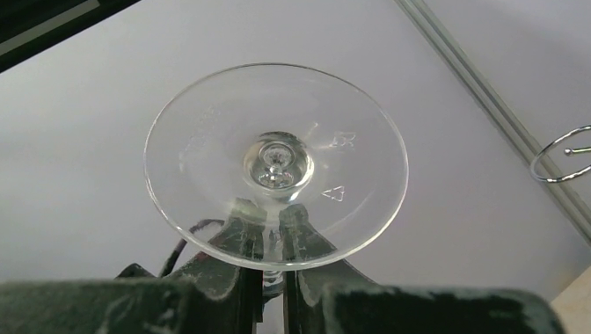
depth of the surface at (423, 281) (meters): 0.727
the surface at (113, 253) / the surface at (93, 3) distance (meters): 1.996
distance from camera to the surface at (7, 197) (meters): 0.668
